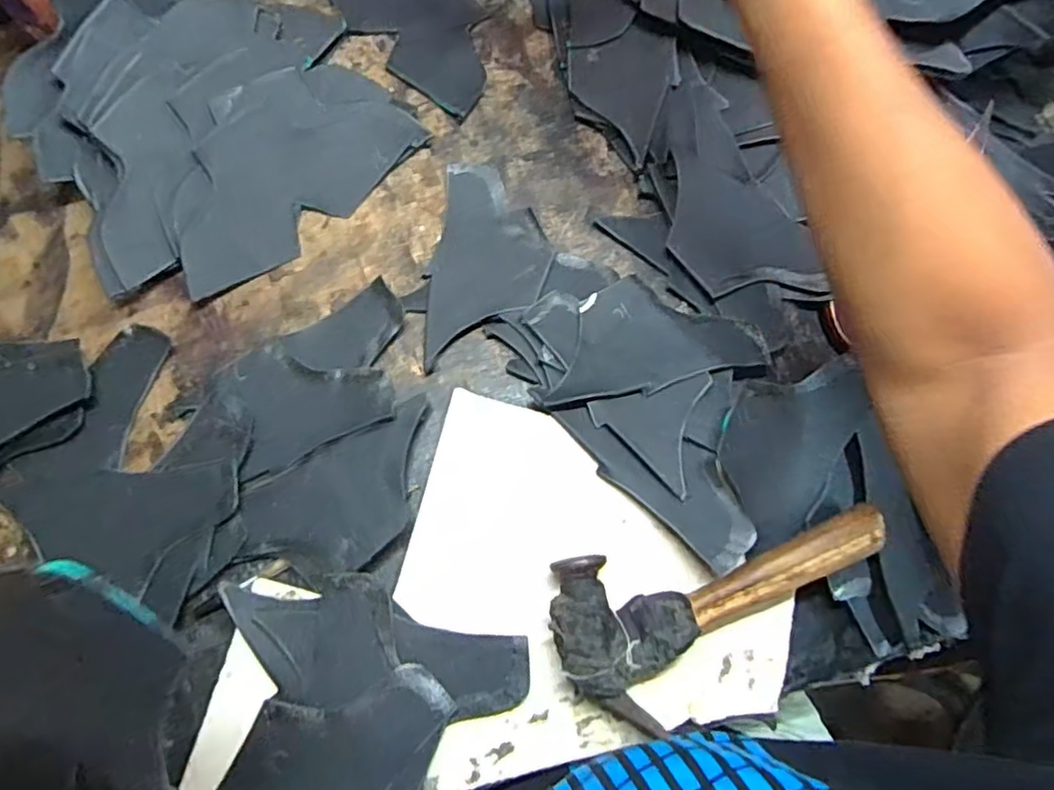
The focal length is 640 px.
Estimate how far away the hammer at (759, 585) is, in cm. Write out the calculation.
Edge pixels: (549, 610), (883, 548)
Physical size across the view ≈ 18.2 cm
Apparent size = √((883 - 549)² + (610 - 548)²) = 340 px
Depth = focal length · physical size / apparent size = 640 · 18.2 / 340 = 34.3 cm
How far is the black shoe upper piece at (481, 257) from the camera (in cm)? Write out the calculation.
Edge pixels: (472, 167), (429, 372)
Physical size across the view ≈ 14.2 cm
Apparent size = √((472 - 429)² + (372 - 167)²) = 209 px
Depth = focal length · physical size / apparent size = 640 · 14.2 / 209 = 43.5 cm
